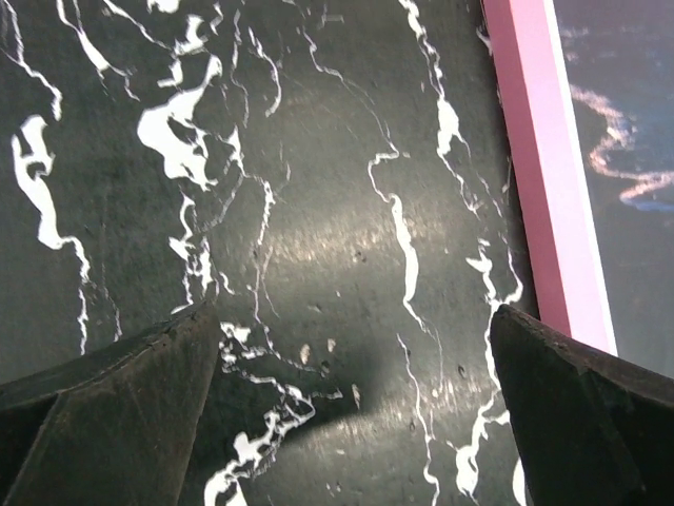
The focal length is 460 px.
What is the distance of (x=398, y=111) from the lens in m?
0.216

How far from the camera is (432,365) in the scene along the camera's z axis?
205 mm

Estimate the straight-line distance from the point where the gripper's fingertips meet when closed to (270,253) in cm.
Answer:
6.1

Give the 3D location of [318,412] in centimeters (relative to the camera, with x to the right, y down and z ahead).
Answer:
(-0.8, 6.7, 19.2)

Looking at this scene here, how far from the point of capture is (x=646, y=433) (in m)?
0.066

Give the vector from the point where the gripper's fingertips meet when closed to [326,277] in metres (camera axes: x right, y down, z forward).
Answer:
(-0.010, -0.008, 0.051)

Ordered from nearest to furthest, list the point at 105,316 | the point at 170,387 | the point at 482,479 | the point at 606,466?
the point at 606,466 → the point at 170,387 → the point at 105,316 → the point at 482,479

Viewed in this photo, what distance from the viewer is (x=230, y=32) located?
204 millimetres

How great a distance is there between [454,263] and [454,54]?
0.347ft

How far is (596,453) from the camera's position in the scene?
8.1 cm

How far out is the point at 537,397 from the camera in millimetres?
108

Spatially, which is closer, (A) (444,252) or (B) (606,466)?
(B) (606,466)

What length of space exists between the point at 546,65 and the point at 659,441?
201 mm

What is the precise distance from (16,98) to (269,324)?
132 millimetres

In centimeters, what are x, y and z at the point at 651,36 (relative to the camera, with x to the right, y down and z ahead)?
(17.4, -12.0, 24.1)

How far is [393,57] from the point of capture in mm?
219

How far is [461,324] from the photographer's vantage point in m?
0.210

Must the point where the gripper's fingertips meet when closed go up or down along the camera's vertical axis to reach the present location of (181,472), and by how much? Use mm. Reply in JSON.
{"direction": "down", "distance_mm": 39}

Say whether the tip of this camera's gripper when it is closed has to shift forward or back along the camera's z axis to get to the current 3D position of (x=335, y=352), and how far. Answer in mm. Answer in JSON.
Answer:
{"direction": "forward", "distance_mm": 47}

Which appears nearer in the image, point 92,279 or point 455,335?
point 92,279

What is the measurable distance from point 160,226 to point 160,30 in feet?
0.278

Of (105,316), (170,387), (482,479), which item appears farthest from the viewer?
(482,479)

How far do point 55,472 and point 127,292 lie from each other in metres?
0.118

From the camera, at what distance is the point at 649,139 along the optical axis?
9.17 inches

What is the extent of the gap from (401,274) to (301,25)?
123mm

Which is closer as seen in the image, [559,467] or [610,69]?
[559,467]

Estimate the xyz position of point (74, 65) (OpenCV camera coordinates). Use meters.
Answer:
(-0.106, -0.076, 0.189)
